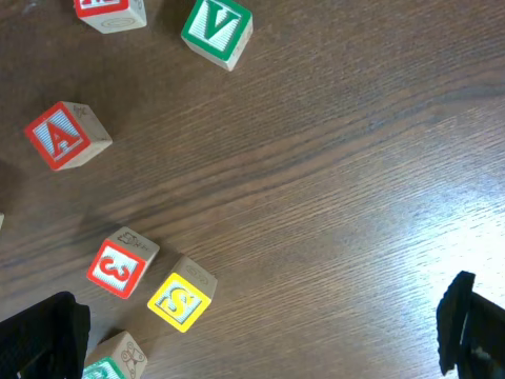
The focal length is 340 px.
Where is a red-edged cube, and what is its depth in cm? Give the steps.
Pixel: (127, 252)
Endpoints: (105, 289), (138, 234)
Apparent size = sqrt((138 - 105)^2 + (289 - 234)^2) = 64 px
True size ≈ 4.0 cm
Distance = focal length * true size / apparent size = 340 * 4.0 / 64 = 21.2 cm
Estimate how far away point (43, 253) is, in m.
0.244
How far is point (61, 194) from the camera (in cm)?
23.6
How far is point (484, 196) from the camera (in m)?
0.226
